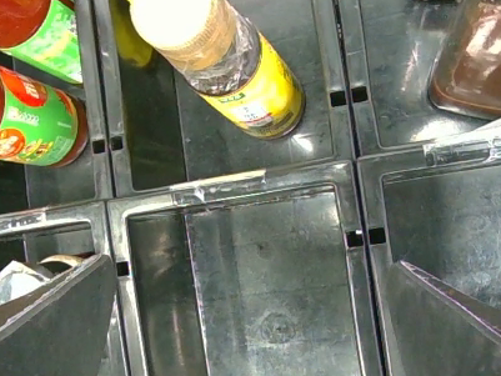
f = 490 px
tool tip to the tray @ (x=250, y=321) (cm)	16.1
